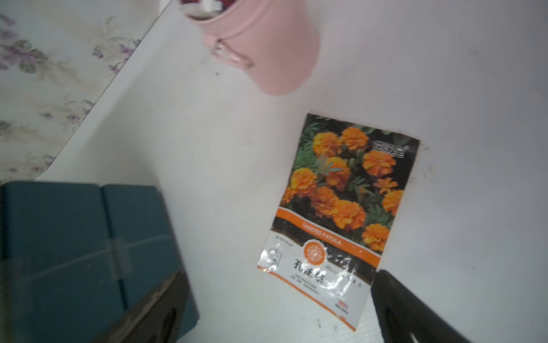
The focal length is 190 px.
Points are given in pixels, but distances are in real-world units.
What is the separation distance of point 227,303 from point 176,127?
0.251 meters

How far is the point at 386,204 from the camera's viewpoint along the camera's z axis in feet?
0.567

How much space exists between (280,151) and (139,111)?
0.310 meters

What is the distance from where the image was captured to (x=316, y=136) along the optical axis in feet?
0.683

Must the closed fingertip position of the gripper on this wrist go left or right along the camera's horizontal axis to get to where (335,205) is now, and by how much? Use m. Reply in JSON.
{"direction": "right", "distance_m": 0.061}

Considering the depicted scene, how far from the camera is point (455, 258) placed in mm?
152

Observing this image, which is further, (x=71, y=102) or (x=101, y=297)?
(x=71, y=102)

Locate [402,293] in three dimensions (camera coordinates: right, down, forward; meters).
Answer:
(0.050, 0.044, 0.074)

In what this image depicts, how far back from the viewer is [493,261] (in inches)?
5.61

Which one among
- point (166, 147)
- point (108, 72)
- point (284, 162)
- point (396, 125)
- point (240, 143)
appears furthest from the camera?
point (108, 72)

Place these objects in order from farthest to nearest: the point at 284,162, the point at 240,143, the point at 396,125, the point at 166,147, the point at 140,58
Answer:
the point at 140,58
the point at 166,147
the point at 240,143
the point at 284,162
the point at 396,125

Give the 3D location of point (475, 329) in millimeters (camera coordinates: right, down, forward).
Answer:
(151, 110, 143)

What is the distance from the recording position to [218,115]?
10.81 inches

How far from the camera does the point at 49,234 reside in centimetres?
17.4

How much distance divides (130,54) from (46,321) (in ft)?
1.456

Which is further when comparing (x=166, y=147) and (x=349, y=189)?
(x=166, y=147)

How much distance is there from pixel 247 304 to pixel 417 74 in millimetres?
283

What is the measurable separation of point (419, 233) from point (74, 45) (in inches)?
26.23

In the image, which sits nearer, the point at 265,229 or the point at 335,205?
the point at 335,205

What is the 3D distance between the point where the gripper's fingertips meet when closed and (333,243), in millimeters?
110

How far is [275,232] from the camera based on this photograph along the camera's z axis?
21.7cm

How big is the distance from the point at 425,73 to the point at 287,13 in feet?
0.434

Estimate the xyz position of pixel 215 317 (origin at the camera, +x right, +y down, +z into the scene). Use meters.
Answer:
(-0.074, 0.172, 0.241)

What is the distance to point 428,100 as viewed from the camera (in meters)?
0.169

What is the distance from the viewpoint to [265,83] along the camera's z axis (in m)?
0.217

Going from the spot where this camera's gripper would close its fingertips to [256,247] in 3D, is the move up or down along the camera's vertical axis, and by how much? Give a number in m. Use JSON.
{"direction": "down", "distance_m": 0.033}

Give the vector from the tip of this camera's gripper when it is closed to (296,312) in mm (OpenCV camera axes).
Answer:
(23, 87, 105)
